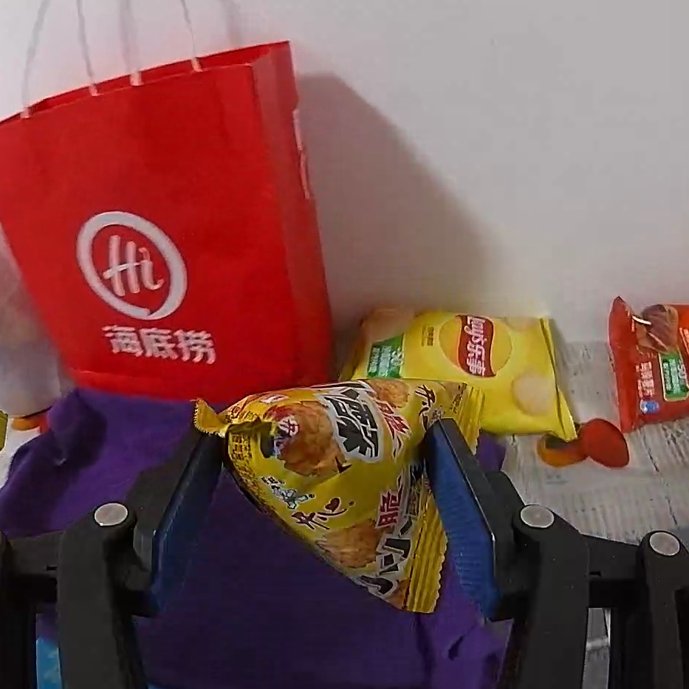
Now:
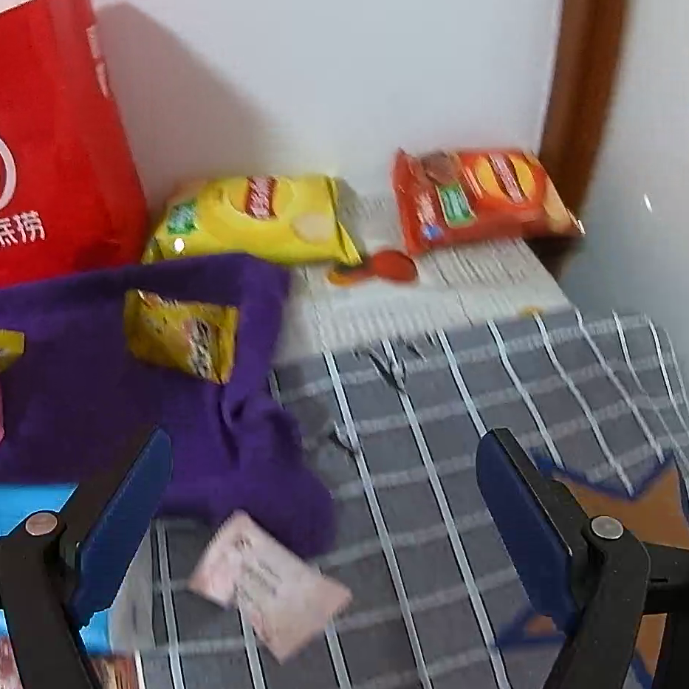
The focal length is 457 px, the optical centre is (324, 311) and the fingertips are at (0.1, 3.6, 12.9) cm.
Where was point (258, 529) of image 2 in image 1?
out of view
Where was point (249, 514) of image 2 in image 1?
out of view
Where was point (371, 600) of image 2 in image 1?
out of view
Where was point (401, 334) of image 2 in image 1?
[610, 531]
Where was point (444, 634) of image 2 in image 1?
out of view
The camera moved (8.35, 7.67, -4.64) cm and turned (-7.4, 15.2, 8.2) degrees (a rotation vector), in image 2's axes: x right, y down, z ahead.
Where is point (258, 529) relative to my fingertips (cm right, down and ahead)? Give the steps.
Match in image 1: out of view, so can't triangulate
Estimated depth ≈ 22.9 cm
Right of the camera ≈ -3.6 cm
Down from the camera ≈ 12.0 cm
From the fingertips = (right, down, depth) - fingertips = (-3.6, 12.0, 22.9) - (0.1, 3.6, 12.9) = (-3.7, 8.4, 10.0) cm
Between the fingers? no
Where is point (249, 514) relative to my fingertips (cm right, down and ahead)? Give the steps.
Match in image 1: out of view, so can't triangulate
Estimated depth ≈ 22.9 cm
Right of the camera ≈ -4.1 cm
Down from the camera ≈ 11.0 cm
From the fingertips = (right, down, depth) - fingertips = (-4.1, 11.0, 22.9) - (0.1, 3.6, 12.9) = (-4.2, 7.4, 10.0) cm
Between the fingers? no
